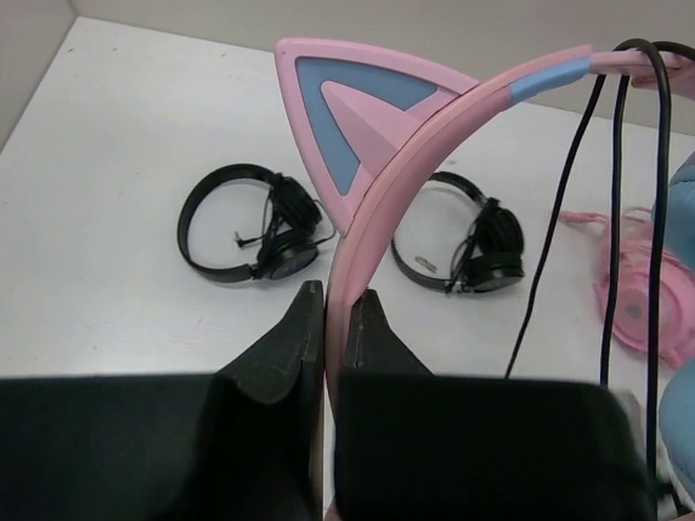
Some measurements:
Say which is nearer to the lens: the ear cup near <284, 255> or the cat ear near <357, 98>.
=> The cat ear.
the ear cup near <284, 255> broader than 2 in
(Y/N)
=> Y.
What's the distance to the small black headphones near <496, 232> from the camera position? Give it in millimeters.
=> About 570 mm.
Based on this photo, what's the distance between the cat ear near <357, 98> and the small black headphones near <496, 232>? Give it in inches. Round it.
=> About 19 in.
